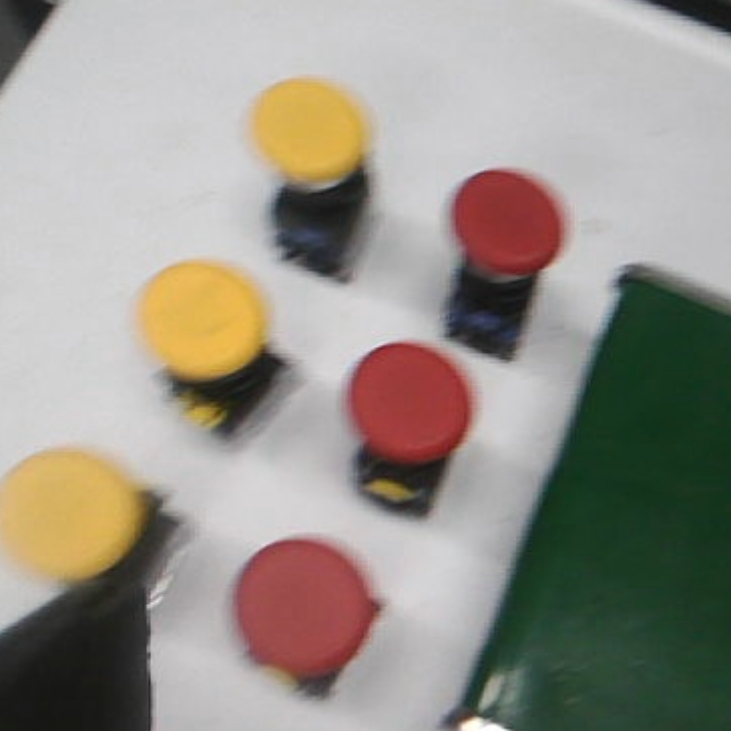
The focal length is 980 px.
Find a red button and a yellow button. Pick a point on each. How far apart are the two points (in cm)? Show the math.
Red button: at (507, 217), depth ≈ 31.0 cm
Yellow button: at (69, 515), depth ≈ 26.5 cm
Offset in the image plane ≈ 14.7 cm
Depth offset = 31.0 - 26.5 = 4.5 cm
Straight-line distance = sqrt(offset in the image plane^2 + depth offset^2) = sqrt(14.7^2 + 4.5^2) = 15.4 cm
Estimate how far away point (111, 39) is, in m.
0.40
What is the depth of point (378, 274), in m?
0.38
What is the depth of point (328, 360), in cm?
36.7
